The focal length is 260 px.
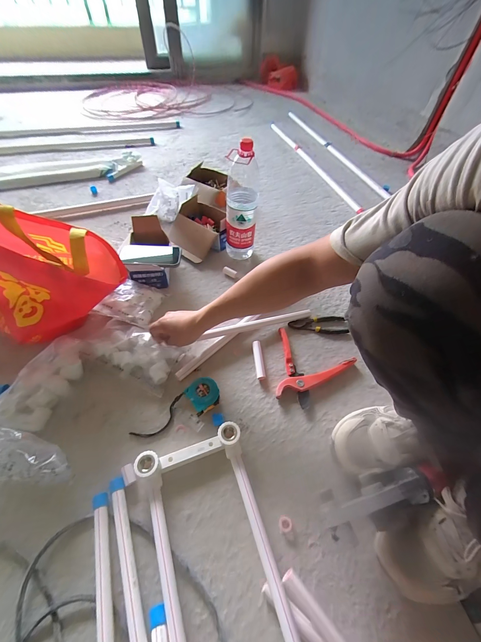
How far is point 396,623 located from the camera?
38.7 centimetres

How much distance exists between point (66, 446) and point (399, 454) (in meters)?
0.61

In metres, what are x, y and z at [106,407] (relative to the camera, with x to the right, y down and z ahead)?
(-0.280, 0.180, 0.552)

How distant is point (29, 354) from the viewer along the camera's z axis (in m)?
0.62

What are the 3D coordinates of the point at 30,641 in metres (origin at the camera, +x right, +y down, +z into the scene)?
(-0.287, 0.438, 0.362)

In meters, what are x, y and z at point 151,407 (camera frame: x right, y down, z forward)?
(-0.184, 0.179, 0.548)

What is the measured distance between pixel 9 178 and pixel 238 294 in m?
1.18

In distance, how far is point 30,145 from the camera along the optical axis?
124.7 centimetres

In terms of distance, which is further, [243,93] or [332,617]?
[243,93]

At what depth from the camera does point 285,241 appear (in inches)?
35.74

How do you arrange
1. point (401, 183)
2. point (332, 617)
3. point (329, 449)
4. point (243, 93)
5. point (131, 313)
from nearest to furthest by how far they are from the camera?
point (332, 617) → point (329, 449) → point (131, 313) → point (401, 183) → point (243, 93)

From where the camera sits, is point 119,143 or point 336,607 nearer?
point 336,607

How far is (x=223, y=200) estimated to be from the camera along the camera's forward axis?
3.306 ft

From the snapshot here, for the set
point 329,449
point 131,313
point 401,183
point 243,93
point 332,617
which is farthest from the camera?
point 243,93

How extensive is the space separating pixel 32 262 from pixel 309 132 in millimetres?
1516

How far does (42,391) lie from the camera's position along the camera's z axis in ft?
1.78

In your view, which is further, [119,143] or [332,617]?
[119,143]

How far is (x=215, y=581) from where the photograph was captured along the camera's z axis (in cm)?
40.4

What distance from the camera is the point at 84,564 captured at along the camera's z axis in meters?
0.41

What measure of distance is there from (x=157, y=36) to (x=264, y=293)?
7.320 ft

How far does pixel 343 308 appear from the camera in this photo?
74.1 centimetres

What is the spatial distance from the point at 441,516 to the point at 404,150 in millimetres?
1674

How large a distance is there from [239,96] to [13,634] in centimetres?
245.7
